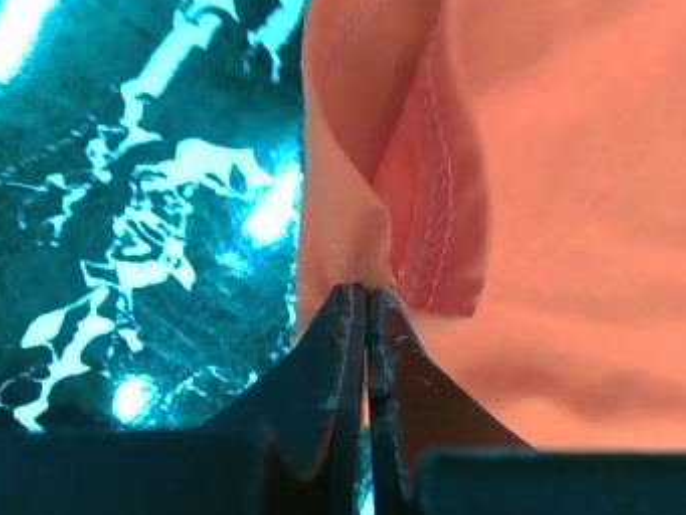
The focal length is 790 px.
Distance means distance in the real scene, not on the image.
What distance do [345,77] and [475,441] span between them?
0.363 ft

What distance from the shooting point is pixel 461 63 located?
17.4cm

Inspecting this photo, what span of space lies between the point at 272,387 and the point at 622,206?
0.428 ft

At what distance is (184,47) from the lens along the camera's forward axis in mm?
175

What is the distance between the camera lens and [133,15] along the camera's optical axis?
0.562 ft

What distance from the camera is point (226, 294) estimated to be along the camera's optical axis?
0.209 m

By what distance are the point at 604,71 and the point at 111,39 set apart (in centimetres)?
11.2

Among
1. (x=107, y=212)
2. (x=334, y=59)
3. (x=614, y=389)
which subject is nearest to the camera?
(x=334, y=59)

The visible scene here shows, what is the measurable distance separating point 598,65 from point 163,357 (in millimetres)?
136

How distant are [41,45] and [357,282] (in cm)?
8.9

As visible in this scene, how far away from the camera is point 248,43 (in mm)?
175

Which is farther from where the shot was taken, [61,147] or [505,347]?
[505,347]

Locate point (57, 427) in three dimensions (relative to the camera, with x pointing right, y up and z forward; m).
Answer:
(-0.082, -0.048, 0.231)

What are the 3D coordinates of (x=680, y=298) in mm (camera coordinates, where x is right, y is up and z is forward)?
(93, -11, 211)

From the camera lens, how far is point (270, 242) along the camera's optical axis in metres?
0.201

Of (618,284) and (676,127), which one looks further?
(618,284)

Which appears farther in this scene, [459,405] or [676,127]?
[676,127]

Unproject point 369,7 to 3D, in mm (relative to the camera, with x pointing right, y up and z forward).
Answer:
(6, 54, 168)

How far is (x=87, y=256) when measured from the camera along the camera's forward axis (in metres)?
0.202

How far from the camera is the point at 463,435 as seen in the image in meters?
0.082

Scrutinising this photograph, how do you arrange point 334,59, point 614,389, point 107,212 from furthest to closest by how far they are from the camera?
point 614,389 > point 107,212 > point 334,59

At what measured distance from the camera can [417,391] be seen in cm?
9.5
